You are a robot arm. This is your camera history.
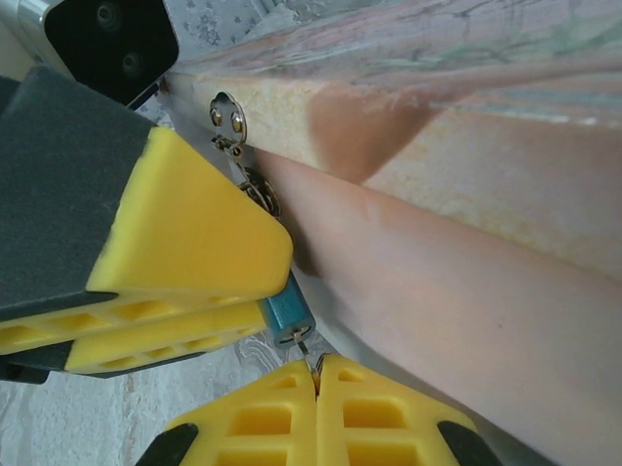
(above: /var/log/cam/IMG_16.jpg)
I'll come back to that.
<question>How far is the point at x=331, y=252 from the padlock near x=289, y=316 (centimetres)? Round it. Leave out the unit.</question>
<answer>2</answer>
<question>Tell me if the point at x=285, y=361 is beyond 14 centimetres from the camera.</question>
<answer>Yes</answer>
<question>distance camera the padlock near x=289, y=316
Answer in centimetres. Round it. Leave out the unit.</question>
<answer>9</answer>
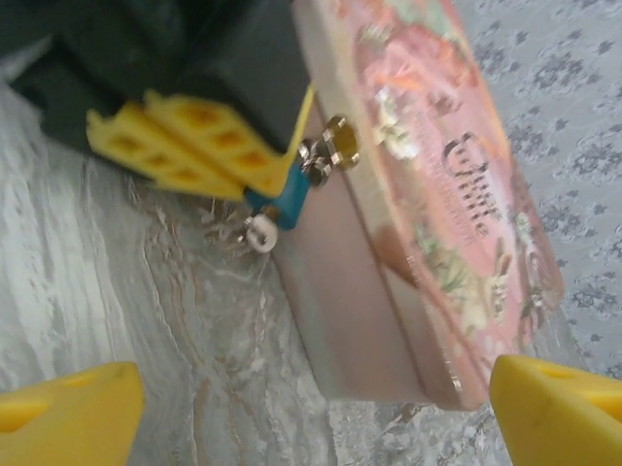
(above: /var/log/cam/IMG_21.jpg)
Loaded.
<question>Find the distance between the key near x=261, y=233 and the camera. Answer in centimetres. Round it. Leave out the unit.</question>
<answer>14</answer>
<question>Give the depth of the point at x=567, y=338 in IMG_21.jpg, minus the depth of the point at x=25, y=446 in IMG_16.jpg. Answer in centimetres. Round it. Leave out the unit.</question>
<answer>20</answer>
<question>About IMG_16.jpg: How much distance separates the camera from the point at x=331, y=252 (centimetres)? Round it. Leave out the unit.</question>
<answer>10</answer>
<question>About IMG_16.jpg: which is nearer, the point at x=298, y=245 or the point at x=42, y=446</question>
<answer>point at x=298, y=245</answer>
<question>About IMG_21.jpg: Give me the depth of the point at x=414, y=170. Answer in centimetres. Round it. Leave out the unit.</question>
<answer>17</answer>
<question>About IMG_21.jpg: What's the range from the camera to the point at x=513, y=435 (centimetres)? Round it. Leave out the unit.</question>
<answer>9</answer>
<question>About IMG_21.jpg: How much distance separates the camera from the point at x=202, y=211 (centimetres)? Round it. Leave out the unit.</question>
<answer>19</answer>
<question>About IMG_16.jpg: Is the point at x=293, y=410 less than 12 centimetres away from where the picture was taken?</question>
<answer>Yes</answer>
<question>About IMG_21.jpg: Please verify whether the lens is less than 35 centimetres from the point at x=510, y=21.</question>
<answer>No</answer>
